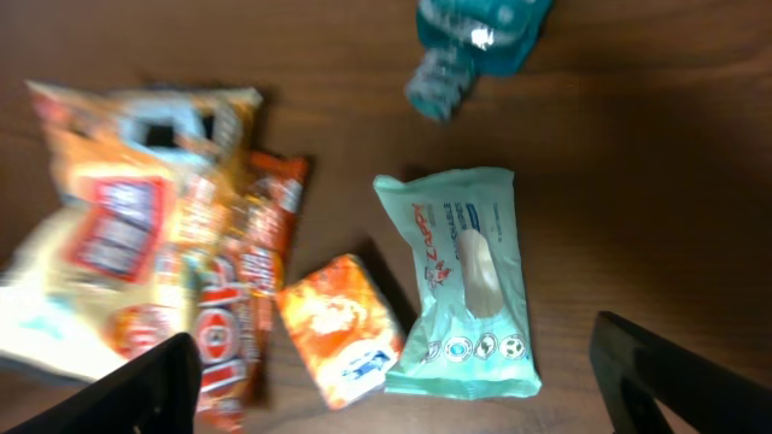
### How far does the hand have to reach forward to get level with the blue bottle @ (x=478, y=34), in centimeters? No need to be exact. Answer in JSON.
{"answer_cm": 17}

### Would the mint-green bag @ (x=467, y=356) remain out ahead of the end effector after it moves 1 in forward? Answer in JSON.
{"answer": true}

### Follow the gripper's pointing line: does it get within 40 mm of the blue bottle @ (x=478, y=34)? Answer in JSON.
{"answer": false}

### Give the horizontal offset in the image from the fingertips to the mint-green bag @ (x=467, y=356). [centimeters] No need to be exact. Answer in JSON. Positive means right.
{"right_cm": 4}

